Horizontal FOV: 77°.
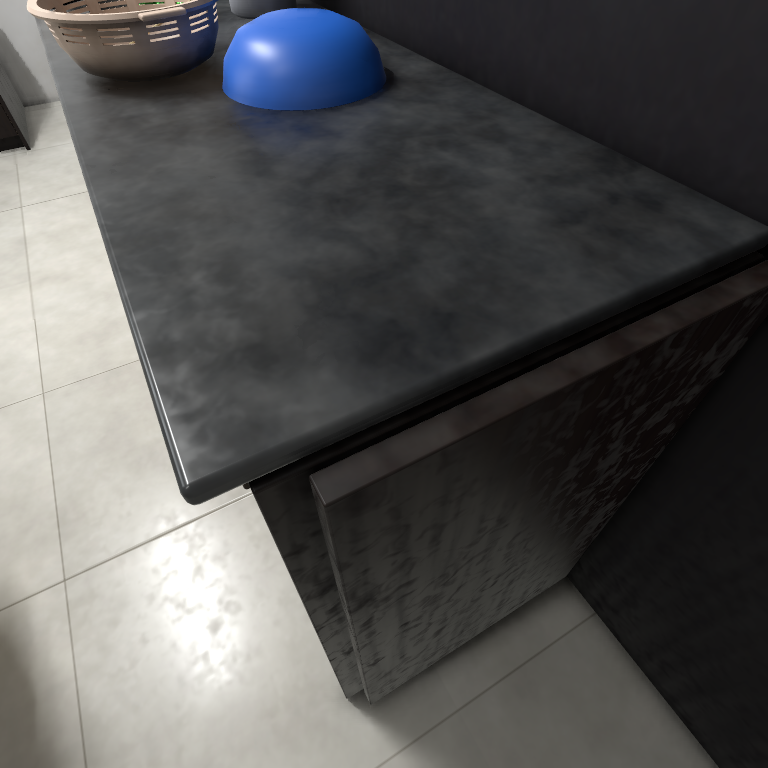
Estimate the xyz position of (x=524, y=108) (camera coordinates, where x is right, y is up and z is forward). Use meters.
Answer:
(0.184, 0.360, 0.628)

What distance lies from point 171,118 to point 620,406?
638 mm

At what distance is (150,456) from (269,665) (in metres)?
0.603

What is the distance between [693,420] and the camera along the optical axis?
0.592 meters

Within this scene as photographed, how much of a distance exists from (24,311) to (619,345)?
1873 mm

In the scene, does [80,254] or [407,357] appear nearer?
[407,357]

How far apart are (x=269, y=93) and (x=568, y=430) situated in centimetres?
56.3

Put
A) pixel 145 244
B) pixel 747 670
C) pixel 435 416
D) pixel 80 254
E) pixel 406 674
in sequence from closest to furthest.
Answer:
pixel 435 416
pixel 145 244
pixel 747 670
pixel 406 674
pixel 80 254

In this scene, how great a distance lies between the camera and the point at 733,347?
19.12 inches

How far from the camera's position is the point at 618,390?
0.402 m

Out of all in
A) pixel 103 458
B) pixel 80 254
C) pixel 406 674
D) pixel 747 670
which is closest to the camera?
pixel 747 670

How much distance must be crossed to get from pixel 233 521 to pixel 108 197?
2.638 ft

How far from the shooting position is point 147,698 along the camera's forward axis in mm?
885

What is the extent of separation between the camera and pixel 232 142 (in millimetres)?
572

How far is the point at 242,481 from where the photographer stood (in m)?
0.286

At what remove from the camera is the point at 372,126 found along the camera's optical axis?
597 millimetres

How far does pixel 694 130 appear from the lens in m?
0.466

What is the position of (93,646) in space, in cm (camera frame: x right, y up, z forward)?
(-57.0, -51.5, 94.3)

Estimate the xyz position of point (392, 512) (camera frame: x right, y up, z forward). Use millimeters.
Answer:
(6, -90, 338)

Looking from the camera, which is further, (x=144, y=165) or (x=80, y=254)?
(x=80, y=254)

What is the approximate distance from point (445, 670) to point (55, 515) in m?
0.941

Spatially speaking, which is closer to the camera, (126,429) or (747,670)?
(747,670)

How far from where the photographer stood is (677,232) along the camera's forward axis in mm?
433
